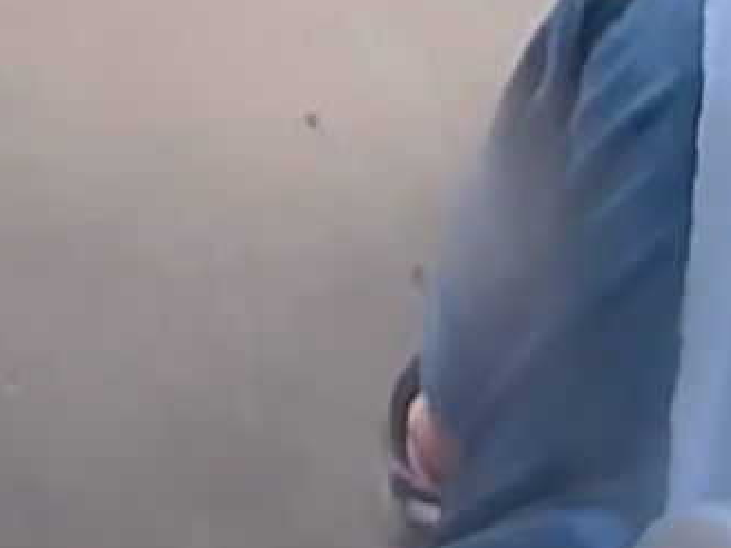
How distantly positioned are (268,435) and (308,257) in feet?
0.38

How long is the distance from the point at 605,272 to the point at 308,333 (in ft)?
1.62

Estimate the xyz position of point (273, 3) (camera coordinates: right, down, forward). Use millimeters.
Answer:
(-55, -168, 970)

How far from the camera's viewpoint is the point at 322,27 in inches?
38.40

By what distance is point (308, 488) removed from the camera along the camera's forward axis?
3.086 ft

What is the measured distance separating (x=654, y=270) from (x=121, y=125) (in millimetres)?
572

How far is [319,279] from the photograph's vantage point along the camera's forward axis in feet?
3.16

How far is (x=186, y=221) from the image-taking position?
3.181 ft

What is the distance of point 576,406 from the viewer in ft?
1.57

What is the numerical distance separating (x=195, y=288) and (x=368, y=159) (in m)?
0.14

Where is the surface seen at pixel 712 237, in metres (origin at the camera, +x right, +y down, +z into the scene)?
(0.107, -0.012, 0.454)

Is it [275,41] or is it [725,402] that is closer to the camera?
[725,402]

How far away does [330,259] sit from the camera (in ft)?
3.16

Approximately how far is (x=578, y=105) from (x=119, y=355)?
0.51m

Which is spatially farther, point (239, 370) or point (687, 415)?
point (239, 370)

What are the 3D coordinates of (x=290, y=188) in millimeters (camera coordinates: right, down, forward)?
(-45, -53, 968)

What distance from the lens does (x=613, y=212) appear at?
482 mm

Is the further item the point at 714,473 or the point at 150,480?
the point at 150,480

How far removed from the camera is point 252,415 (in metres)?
0.95

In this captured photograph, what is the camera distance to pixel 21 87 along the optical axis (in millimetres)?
979

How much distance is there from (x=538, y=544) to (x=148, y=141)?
568mm
